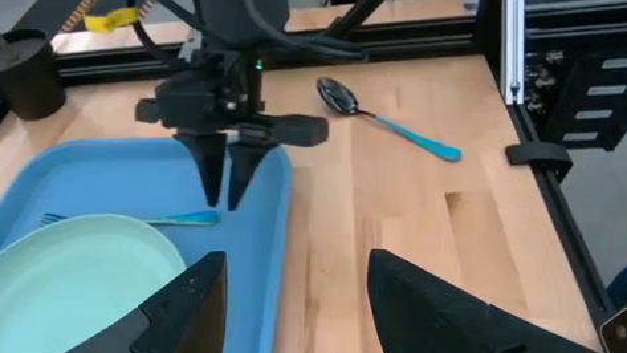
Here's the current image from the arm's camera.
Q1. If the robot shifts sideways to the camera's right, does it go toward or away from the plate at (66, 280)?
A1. away from

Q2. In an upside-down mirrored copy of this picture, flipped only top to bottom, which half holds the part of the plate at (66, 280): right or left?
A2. left

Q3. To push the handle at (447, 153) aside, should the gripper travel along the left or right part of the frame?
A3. right

